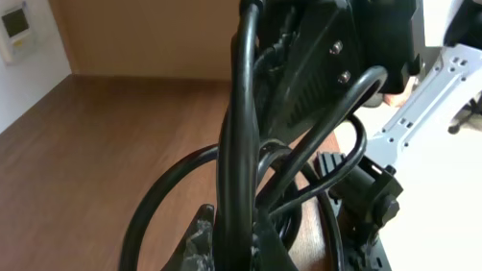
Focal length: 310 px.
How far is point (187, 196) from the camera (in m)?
0.590
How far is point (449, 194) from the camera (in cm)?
173.9
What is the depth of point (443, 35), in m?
0.426
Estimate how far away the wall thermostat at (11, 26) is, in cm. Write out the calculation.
Actual span ≈ 12.3 cm
Endpoints: (5, 7), (21, 58)
Span in pixels = √((21 − 5)² + (58 − 7)²) = 53 px
Distance from the camera = focal length × actual span ÷ span in pixels = 310 × 12.3 ÷ 53 = 71.9 cm
